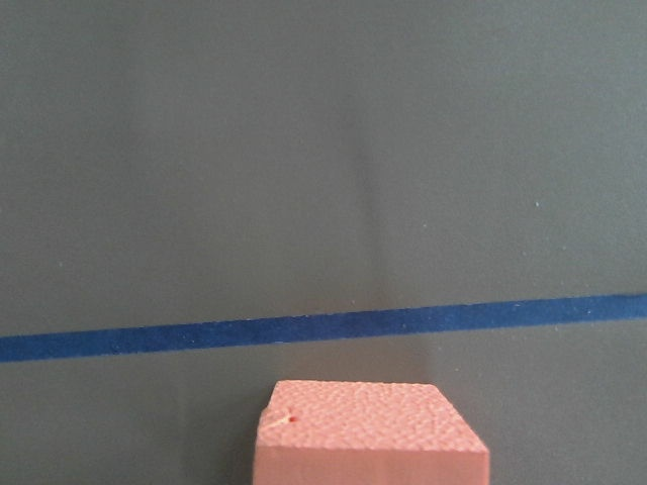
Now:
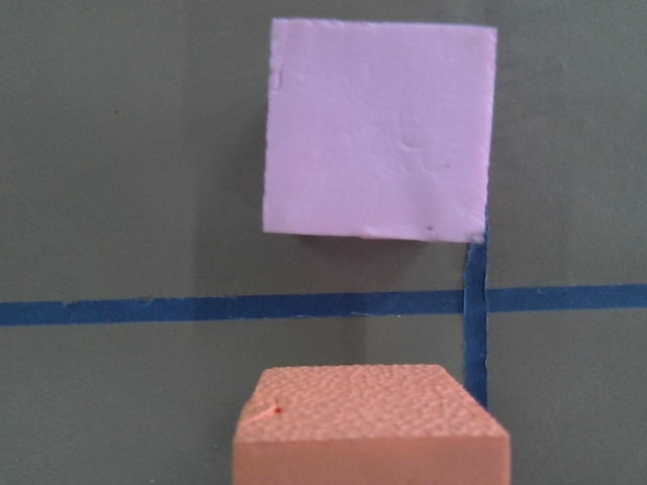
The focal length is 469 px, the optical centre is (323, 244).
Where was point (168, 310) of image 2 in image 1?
out of view
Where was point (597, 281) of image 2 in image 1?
out of view
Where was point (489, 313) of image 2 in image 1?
out of view
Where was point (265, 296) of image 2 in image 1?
out of view
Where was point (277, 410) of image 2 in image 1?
moved
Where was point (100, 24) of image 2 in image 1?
out of view
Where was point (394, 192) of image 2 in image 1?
out of view
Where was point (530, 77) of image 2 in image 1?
out of view
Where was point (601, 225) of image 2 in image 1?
out of view
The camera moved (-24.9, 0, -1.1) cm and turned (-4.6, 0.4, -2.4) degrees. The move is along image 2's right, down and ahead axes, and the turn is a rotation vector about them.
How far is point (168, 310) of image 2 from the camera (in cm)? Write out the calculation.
Match in image 1: out of view, so can't triangulate
Depth by eye ≈ 19.0 cm
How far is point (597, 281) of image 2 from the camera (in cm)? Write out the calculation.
Match in image 1: out of view, so can't triangulate
Depth by eye ≈ 19.1 cm
